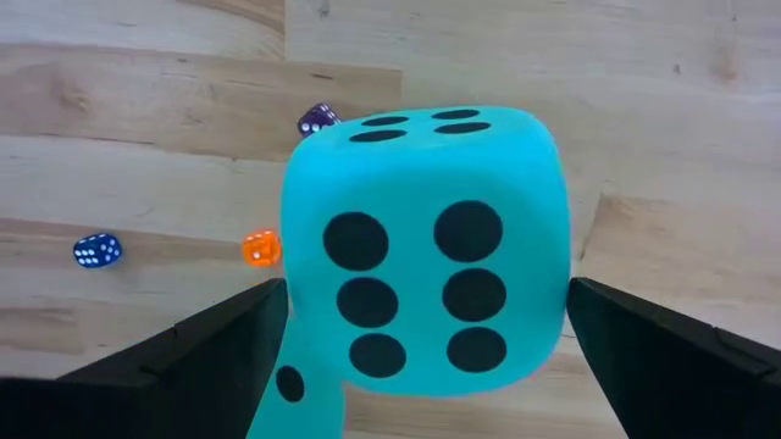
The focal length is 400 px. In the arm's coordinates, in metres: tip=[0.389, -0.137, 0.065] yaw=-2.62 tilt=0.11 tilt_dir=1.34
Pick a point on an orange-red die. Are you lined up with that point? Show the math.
Orange-red die: pixel (261, 244)
Spot straight below the gripper: (430, 291)
Error right in the picture ≈ -0.079 m
Error up in the picture ≈ -0.023 m, ignoring height (the point only appears above the landing spot because of the viewpoint)
Picture right, in the arm's axes = (cos(yaw), sin(yaw)) = (cos(-2.62), sin(-2.62)) = (-0.867, -0.498)
Picture up, in the arm's axes = (-sin(yaw), cos(yaw)) = (0.498, -0.867)
Move = error right · picture right + error up · picture up = -0.079 · (-0.867, -0.498) + (-0.023) · (0.498, -0.867) = (0.057, 0.059) m
New position = tip + move = (0.389, -0.137) + (0.057, 0.059) = (0.446, -0.078) m
Distance to move = √(0.057² + 0.059²) = 0.082 m
Lined up (within 0.02 m)? 0.082 ≥ 0.02, so no
